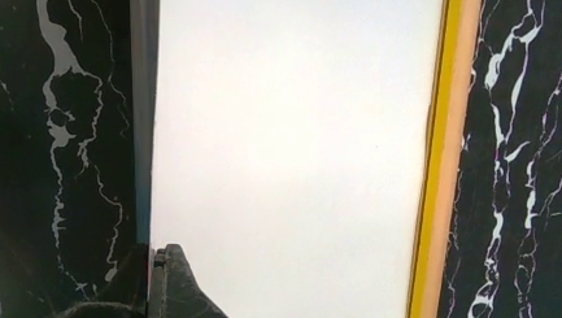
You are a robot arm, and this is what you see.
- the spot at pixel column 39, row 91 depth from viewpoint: 205 mm
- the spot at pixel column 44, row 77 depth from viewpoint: 205 mm
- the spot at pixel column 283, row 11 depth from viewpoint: 258 mm
